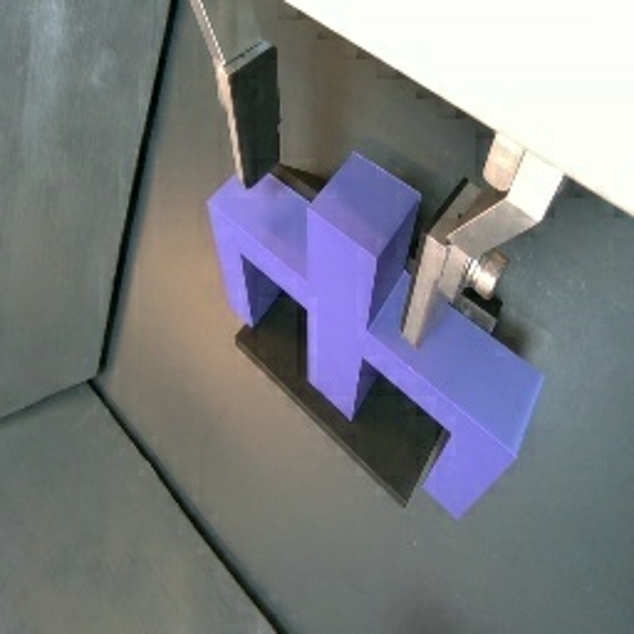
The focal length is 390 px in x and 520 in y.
<question>pixel <286, 469> further than 7 inches from cam
(Y/N)</question>
<answer>Y</answer>
<question>how far away is pixel <503, 164> from the camera in this shot
In inches, please. Reply in plain English.</question>
<answer>Seen from the camera, pixel <503, 164> lies at a depth of 3.5 inches.</answer>
<question>How far does pixel <35, 38> lie from the point of view of this shot, in inches? Reply in plain English.</question>
<answer>The camera sees pixel <35, 38> at a depth of 10.3 inches.</answer>
<question>What's the z-distance of pixel <328, 73> from the camera, in inches? Reply in plain English.</question>
<answer>The distance between the camera and pixel <328, 73> comes out to 9.0 inches.</answer>
<question>Tell me the distance between pixel <328, 73> and pixel <261, 593>. In inches, please. Reply in plain English.</question>
<answer>From pixel <328, 73> to pixel <261, 593> it is 11.1 inches.</answer>
